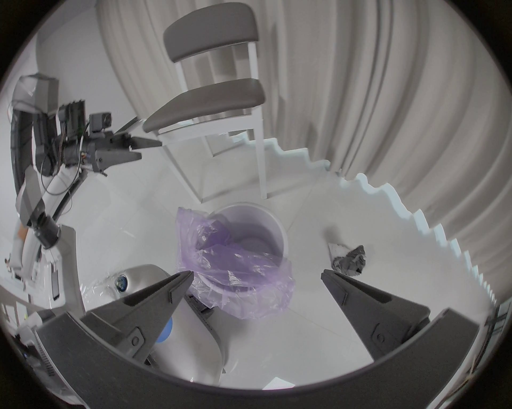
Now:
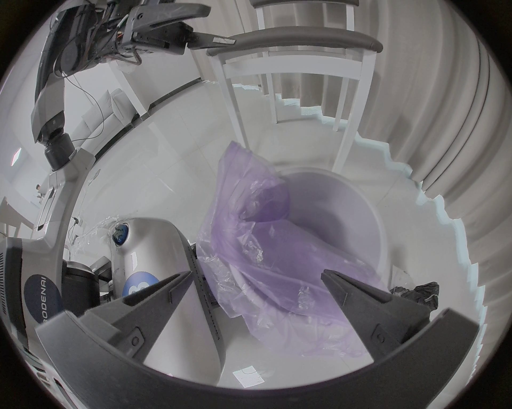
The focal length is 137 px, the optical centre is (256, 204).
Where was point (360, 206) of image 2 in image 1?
[269, 218]
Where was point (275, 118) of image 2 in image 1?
[210, 152]
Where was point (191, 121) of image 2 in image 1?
[138, 168]
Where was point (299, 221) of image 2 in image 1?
[245, 235]
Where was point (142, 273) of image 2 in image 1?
hidden
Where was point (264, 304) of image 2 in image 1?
[223, 291]
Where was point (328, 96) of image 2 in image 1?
hidden
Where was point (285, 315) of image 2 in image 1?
[235, 293]
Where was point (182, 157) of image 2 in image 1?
[139, 205]
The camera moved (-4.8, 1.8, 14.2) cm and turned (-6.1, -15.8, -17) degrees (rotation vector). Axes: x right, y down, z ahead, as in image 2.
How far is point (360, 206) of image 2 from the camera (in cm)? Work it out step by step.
Same point in image 1: (269, 218)
Lens distortion: too large to triangulate
Depth ≈ 18.9 cm
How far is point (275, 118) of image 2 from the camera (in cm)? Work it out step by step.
Same point in image 1: (210, 152)
Lens distortion: too large to triangulate
Depth ≈ 69.6 cm
